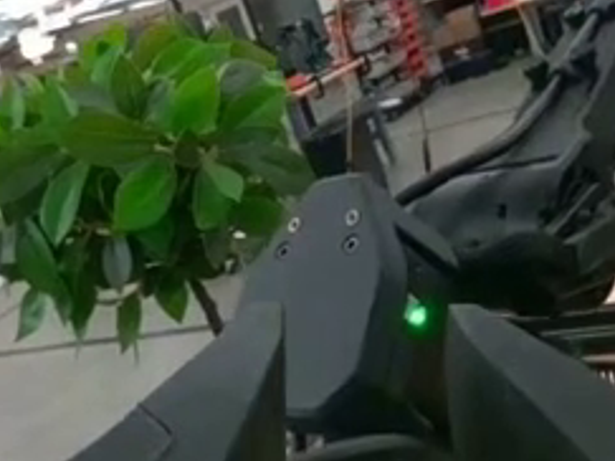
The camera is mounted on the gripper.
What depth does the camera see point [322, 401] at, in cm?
Roughly 23.2cm.
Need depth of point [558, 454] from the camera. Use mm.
71mm, roughly.
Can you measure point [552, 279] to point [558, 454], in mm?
Roughly 238mm.
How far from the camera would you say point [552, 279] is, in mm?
Estimated at 299mm.
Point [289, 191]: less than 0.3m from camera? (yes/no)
no
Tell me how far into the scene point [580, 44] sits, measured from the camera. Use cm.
The depth is 40.3cm.
